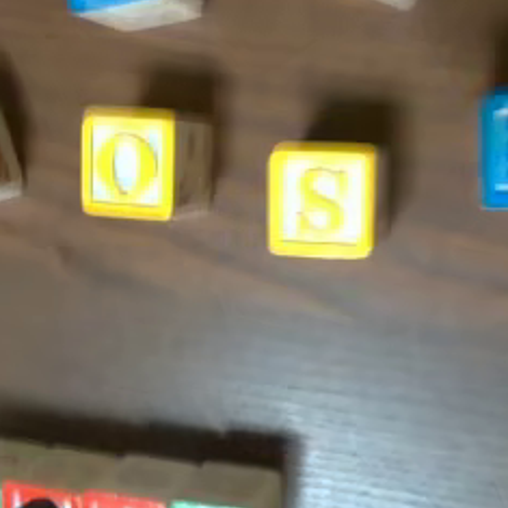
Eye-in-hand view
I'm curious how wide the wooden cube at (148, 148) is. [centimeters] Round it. About 4 cm.
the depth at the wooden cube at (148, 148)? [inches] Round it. Approximately 8 in.
